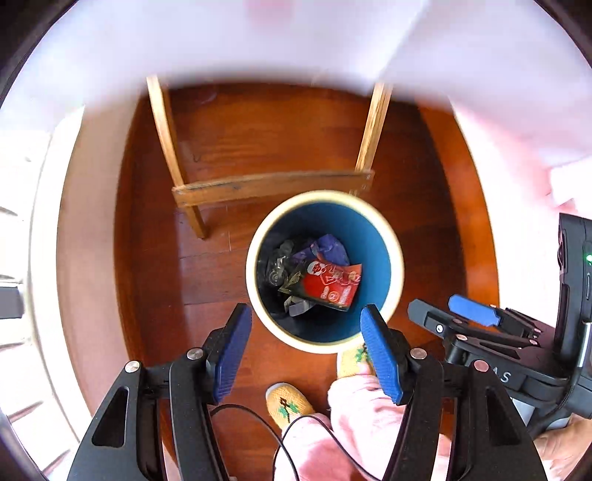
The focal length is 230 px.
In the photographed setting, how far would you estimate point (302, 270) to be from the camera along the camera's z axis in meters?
0.493

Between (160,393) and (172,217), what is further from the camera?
(172,217)

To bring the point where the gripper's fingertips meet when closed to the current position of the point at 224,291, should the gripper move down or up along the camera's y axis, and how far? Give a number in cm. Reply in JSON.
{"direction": "down", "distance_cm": 6.5}

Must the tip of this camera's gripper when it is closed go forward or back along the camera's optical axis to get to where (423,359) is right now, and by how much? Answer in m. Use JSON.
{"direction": "back", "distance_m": 0.061}

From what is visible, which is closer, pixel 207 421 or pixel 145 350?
pixel 207 421

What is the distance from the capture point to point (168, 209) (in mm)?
567

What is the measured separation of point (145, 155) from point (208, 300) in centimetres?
52.0

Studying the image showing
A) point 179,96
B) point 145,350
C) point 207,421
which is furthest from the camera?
point 179,96

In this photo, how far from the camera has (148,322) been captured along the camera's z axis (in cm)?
51.6

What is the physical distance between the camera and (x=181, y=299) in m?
0.547

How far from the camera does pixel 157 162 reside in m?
0.572

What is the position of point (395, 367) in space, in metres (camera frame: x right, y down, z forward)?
(0.031, 0.040, 0.070)

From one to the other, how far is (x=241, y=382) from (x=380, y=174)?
2.468 feet

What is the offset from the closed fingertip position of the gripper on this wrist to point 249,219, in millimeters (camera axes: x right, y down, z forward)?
(-156, -126, 471)

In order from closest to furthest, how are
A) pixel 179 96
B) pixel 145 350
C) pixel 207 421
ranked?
pixel 207 421 → pixel 145 350 → pixel 179 96

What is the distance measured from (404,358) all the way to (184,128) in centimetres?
82.0

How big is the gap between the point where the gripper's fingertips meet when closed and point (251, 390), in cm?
57.1

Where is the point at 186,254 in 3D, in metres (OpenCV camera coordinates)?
(-0.328, 0.003, 0.564)

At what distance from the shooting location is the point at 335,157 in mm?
665

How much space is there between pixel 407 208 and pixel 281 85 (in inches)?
24.57

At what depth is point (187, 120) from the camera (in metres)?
0.601

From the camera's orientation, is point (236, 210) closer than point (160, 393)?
No

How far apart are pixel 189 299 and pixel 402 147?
845mm

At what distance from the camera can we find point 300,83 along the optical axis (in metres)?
0.680

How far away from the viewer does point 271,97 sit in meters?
0.655

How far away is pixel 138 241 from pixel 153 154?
28.8 cm

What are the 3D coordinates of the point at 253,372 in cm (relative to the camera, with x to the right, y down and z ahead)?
(-14.8, 32.4, 55.9)
